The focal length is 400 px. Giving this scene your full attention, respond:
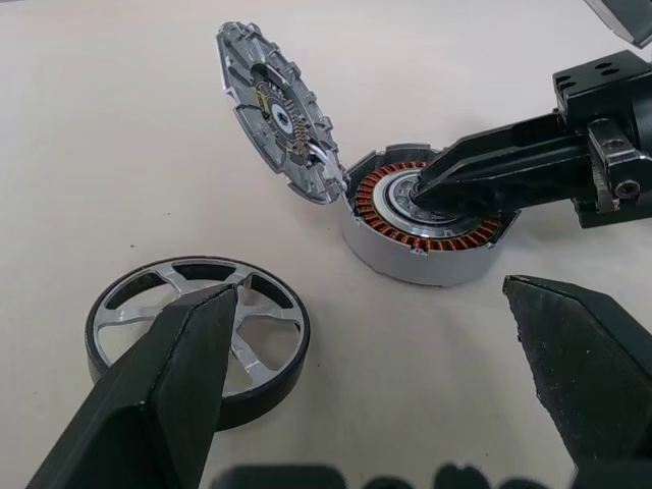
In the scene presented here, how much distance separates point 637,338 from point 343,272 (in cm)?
13.7

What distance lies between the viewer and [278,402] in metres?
0.140

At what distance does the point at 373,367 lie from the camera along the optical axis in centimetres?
16.1

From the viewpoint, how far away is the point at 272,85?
188 millimetres

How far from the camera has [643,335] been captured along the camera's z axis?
6.6 cm

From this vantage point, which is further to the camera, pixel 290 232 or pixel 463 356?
pixel 290 232

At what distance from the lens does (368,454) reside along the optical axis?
138mm

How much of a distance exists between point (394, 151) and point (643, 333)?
177 millimetres

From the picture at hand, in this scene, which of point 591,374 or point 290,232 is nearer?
point 591,374

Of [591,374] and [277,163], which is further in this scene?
[277,163]

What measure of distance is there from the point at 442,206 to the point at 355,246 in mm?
46

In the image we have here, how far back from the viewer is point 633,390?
0.062 metres

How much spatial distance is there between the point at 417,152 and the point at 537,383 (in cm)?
16.3

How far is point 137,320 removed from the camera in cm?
14.5

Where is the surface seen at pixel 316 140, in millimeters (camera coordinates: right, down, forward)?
(-5, -53, 200)

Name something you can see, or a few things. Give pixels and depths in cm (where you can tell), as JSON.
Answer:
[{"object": "spoked rotor", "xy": [262, 408]}, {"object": "lid", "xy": [277, 111], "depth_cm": 18.2}]

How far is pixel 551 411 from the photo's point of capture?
0.085 metres

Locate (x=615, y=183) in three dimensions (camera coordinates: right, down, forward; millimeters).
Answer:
(95, -21, 131)
